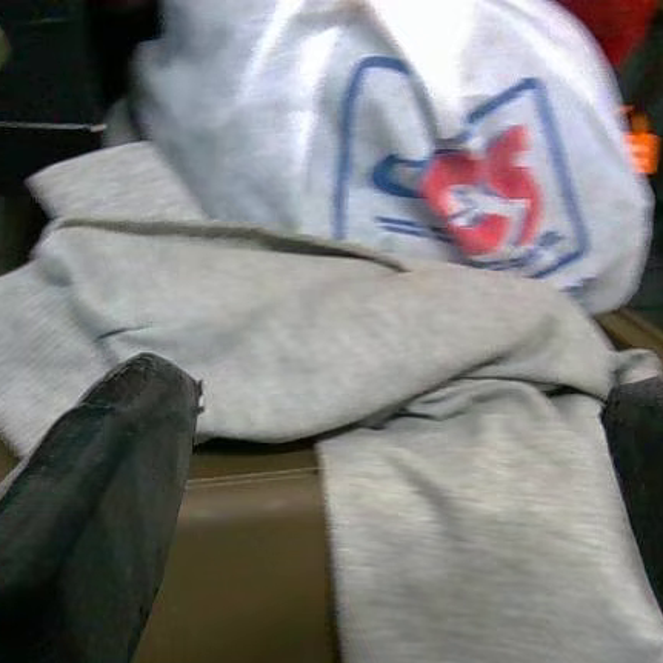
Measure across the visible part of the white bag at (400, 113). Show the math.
True size ≈ 30.8 cm
Opposite edges: (142, 49), (642, 174)
Size in pixels = √((642 − 142)² + (174 − 49)²) = 515 px
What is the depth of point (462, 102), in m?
0.302
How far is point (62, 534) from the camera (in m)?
0.061
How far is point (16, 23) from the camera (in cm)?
24.6
